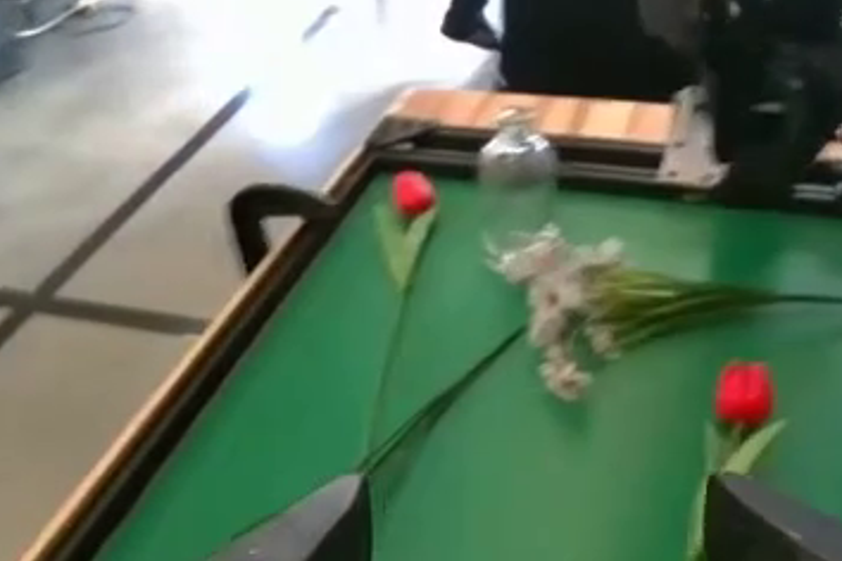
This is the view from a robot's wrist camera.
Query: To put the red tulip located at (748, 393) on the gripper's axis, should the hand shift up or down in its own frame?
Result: Down.
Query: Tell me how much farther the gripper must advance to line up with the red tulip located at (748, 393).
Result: Around 364 mm.
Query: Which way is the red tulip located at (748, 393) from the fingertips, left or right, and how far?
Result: 168 mm right.
